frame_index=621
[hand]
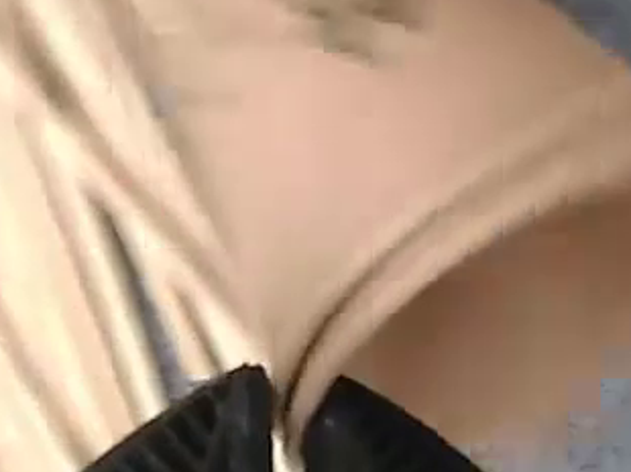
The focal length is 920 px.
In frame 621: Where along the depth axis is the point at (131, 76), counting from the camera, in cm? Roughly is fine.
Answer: 20 centimeters.
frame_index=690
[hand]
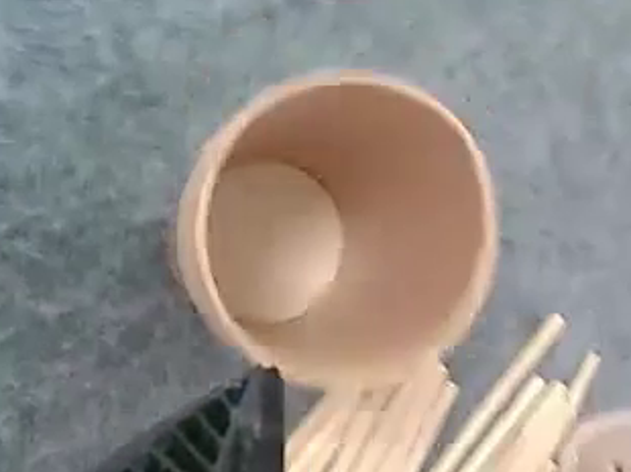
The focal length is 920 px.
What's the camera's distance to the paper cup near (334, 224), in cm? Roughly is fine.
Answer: Approximately 31 centimeters.
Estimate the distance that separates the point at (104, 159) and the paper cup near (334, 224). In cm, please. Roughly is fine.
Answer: Straight line: 8 centimeters.
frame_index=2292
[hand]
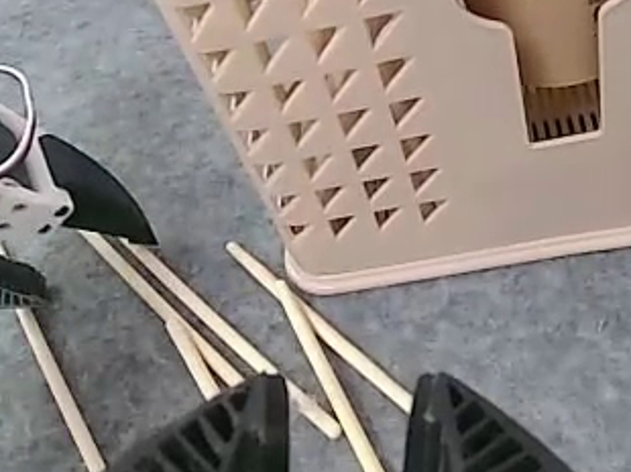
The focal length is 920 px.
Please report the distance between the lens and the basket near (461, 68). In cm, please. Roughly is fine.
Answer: 25 centimeters, roughly.
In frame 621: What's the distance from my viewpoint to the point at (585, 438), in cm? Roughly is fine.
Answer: Looks like 22 centimeters.
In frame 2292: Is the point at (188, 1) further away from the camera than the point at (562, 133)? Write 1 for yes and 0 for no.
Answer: 0
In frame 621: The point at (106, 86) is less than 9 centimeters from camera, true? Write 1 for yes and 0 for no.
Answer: 0
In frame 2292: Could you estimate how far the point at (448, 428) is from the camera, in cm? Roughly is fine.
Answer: It's roughly 12 centimeters from the lens.
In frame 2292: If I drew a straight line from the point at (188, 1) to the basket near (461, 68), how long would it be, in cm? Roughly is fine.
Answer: The distance is about 8 centimeters.
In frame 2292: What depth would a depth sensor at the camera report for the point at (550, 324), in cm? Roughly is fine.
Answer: It's roughly 30 centimeters from the lens.
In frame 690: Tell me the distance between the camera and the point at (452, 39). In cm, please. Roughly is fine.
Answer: I'd say 35 centimeters.
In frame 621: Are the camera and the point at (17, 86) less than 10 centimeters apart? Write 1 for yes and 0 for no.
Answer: 0
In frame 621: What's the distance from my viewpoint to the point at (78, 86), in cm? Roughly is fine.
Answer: The depth is 20 centimeters.
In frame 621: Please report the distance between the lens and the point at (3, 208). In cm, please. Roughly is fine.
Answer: It's roughly 20 centimeters from the lens.
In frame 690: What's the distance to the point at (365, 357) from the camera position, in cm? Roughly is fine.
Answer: Depth: 25 centimeters.
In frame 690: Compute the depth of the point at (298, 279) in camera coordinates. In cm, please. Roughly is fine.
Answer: 30 centimeters, roughly.
